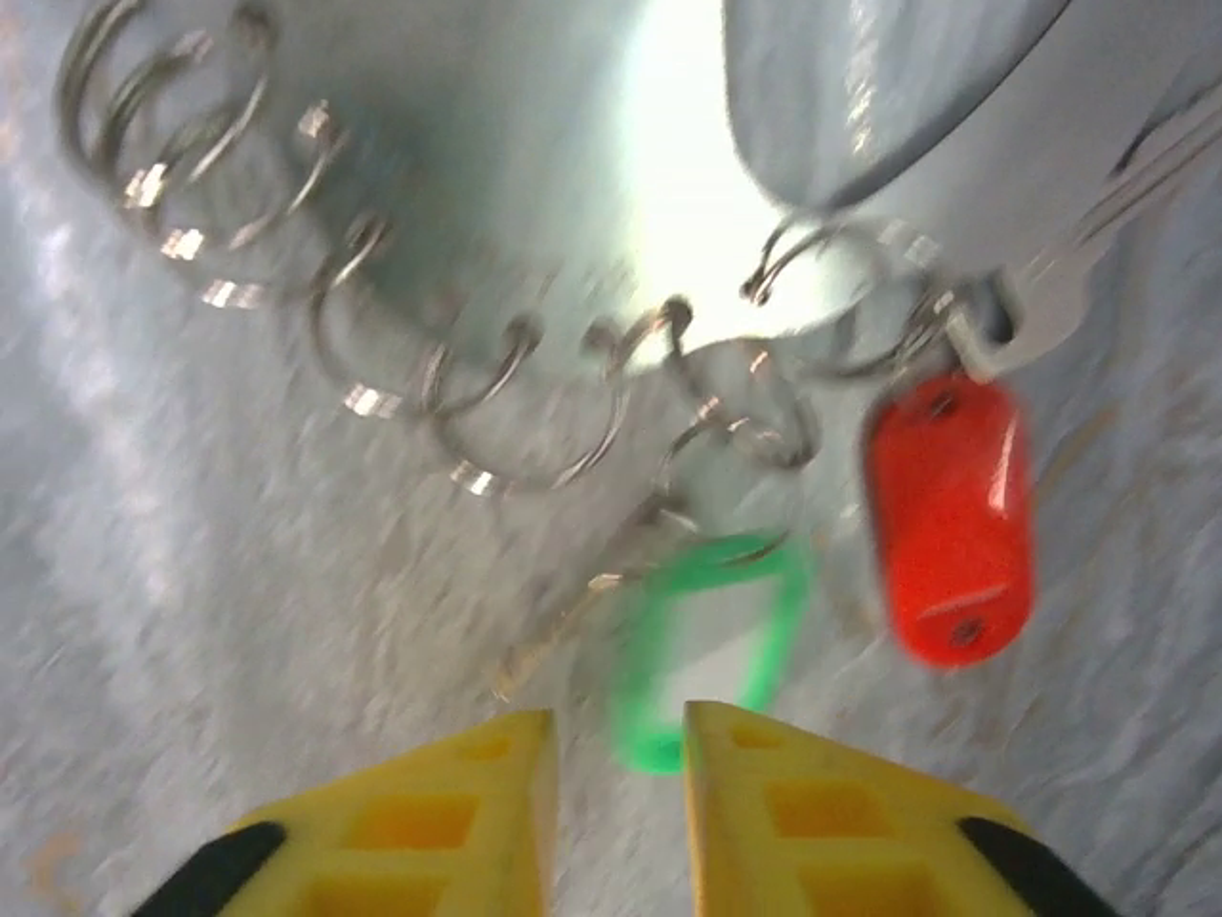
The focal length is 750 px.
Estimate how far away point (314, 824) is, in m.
0.065
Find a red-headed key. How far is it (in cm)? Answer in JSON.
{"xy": [949, 516], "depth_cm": 10.5}
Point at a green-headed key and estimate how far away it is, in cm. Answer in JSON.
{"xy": [634, 667], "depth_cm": 10.8}
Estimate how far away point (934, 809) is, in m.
0.065
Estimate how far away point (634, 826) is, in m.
0.118
